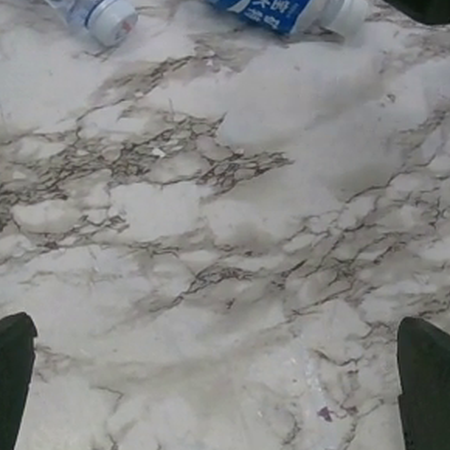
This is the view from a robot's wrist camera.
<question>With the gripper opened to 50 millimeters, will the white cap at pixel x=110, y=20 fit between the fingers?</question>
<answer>Yes</answer>
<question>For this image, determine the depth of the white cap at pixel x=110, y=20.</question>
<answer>399 millimeters</answer>
